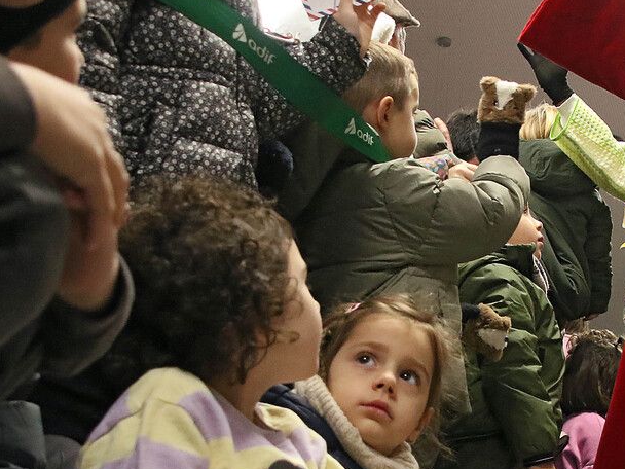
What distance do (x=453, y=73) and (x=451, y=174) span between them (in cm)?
551

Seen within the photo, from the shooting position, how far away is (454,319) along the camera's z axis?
255 centimetres

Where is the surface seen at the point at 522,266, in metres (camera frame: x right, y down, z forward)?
(0.52, 0.08, 3.25)

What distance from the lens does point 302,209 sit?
246 cm

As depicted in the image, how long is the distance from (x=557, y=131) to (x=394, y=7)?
1449 millimetres

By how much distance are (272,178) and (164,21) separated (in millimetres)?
379

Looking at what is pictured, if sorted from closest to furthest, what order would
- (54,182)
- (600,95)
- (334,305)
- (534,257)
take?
1. (54,182)
2. (334,305)
3. (534,257)
4. (600,95)

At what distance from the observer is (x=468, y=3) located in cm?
730

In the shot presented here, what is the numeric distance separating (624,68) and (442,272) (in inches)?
28.9

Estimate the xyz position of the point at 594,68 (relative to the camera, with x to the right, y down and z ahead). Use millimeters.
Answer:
(624, -368, 2912)

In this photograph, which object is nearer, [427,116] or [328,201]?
[328,201]

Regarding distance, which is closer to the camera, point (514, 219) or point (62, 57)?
point (62, 57)

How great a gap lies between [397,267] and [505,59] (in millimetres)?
5658

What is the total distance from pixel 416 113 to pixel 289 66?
1131 mm

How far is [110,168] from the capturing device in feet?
2.77

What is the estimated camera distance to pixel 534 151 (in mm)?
3836

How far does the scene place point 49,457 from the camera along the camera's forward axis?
1604 millimetres

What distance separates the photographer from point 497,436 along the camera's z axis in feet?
9.81

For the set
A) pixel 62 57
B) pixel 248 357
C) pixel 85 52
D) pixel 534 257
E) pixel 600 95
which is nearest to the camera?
pixel 62 57

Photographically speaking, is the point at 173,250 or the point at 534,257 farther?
the point at 534,257

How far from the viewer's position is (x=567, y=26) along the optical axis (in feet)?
9.46

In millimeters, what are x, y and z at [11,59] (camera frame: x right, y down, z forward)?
(-230, -134, 1053)

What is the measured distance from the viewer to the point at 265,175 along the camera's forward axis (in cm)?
221
